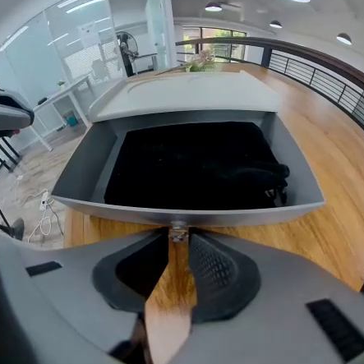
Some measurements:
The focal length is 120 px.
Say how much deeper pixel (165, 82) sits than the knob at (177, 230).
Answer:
6.2 cm
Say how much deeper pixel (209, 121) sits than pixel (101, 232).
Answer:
2.3 cm
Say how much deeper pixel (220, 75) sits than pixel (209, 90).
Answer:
3.2 cm
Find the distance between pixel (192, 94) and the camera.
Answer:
13.0 cm
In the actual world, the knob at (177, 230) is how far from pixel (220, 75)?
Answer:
24.4 cm
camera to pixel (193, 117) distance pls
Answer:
14.2 cm
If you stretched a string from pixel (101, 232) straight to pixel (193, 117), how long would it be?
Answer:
17.6 cm
